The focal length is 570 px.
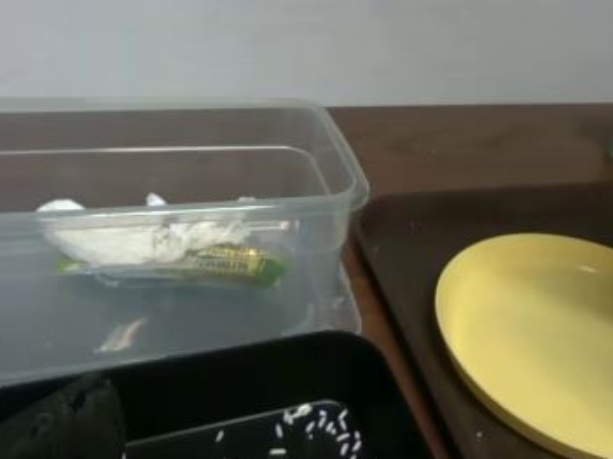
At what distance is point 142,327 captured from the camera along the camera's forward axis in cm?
30.6

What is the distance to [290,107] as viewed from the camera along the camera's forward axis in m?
0.360

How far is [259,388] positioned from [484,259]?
0.609ft

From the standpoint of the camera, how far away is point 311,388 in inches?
11.42

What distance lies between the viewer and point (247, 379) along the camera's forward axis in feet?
0.915

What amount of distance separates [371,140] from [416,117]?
0.282 feet

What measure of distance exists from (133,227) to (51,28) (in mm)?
347

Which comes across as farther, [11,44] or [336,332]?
[11,44]

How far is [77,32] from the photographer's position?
0.529m

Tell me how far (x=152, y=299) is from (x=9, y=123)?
0.149 m

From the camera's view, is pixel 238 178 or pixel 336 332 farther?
pixel 238 178

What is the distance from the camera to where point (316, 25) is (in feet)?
1.859

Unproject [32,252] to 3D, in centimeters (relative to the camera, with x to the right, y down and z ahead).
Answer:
(-11.9, 1.0, 26.3)

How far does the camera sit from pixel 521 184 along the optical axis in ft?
1.657

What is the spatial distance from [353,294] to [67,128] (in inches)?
7.93

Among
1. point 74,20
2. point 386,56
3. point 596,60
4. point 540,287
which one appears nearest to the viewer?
point 540,287

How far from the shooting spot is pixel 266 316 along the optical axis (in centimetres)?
32.5

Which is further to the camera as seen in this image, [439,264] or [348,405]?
[439,264]

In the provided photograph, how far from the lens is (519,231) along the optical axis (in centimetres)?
43.4

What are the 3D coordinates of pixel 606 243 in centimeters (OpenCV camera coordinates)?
(23.8, 1.2, 42.6)

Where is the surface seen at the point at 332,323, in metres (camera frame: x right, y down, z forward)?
(0.016, 0.056, 0.342)

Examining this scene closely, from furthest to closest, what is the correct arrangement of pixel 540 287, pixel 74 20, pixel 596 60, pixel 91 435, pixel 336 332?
pixel 596 60 → pixel 74 20 → pixel 540 287 → pixel 336 332 → pixel 91 435

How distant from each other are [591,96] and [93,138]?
0.604 metres
